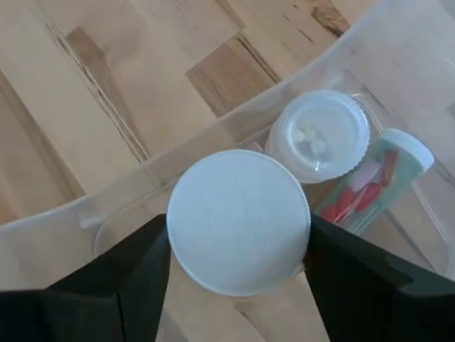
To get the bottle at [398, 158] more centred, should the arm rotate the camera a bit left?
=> No.
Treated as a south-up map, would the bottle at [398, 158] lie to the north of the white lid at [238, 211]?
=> No.
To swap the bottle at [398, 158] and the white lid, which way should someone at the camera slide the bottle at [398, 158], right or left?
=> Left.
